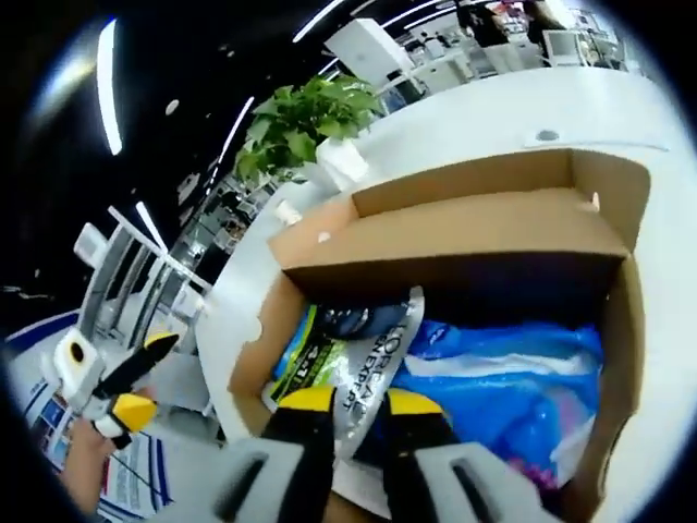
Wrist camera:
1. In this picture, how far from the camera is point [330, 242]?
Roughly 10.2 inches from the viewpoint.
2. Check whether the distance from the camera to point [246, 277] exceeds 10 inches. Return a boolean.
True
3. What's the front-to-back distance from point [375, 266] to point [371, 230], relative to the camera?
It's 3.2 inches deeper.
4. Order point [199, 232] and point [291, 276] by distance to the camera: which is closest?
It looks like point [291, 276] is nearer.
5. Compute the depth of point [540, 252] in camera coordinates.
Its depth is about 3.0 inches.
